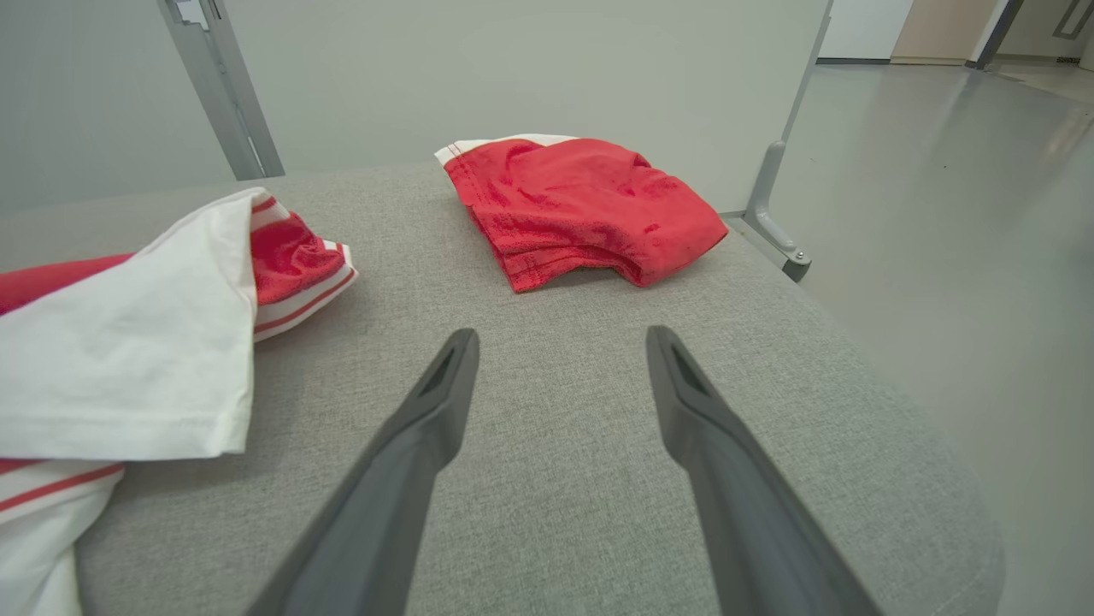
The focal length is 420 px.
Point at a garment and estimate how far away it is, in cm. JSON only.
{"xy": [571, 204], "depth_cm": 26.7}
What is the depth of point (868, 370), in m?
0.238
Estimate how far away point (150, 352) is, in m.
0.160
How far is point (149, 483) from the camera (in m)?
0.166
